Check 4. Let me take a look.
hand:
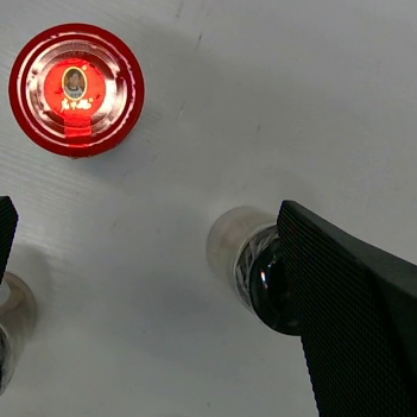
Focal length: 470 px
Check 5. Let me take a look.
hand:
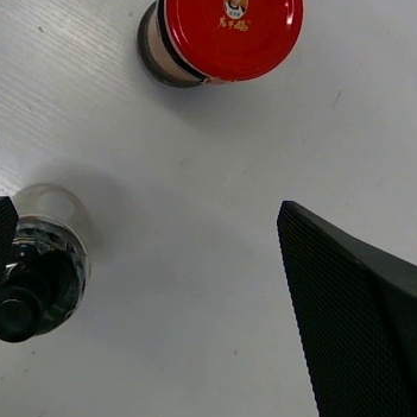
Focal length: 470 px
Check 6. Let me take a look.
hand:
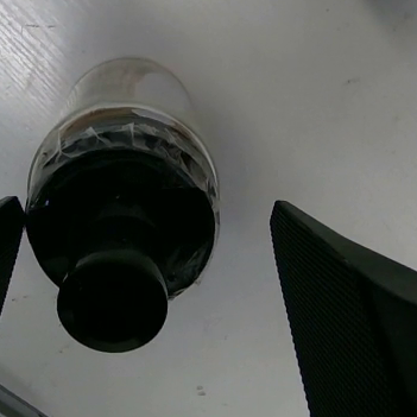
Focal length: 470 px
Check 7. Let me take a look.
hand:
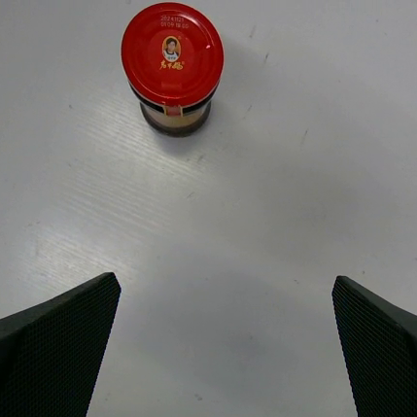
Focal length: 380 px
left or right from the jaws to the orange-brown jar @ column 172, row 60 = left
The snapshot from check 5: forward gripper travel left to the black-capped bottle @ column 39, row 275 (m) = 0.014
